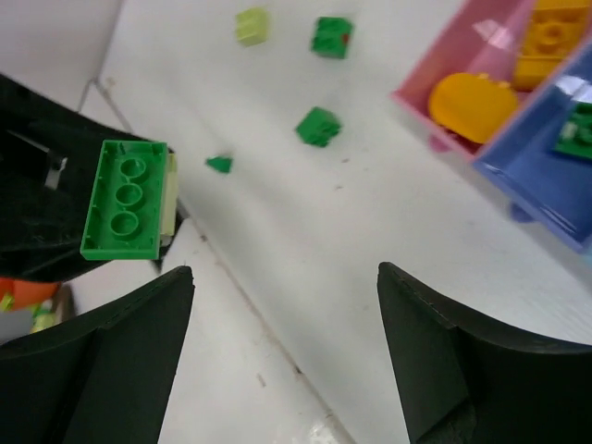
Suppose another picture is butted against this photo's left edge. Is the orange-yellow lego at pixel (558, 23) nearer that shared border than the opposite edge?
no
If the dark green lego at pixel (329, 42) and the green brick at pixel (122, 228) were both pushed rightward across the camera's view, which of the dark green lego at pixel (329, 42) or the green brick at pixel (122, 228) would be in the lead?
the dark green lego
If your gaze crosses the photo side to side and lands on the dark green lego at pixel (329, 42) later than the orange-yellow lego at pixel (558, 23), which edge is it heading toward, right or left?
left
On which side of the green brick at pixel (122, 228), right or left as the camera sees it, should a brace go so it doesn't tip when the gripper pushes it sideways?
left
If depth is the z coordinate along the optical axis, pointing away from the lens, is the depth of the dark green lego at pixel (329, 42) higher than that of the green brick at pixel (122, 228)?
yes
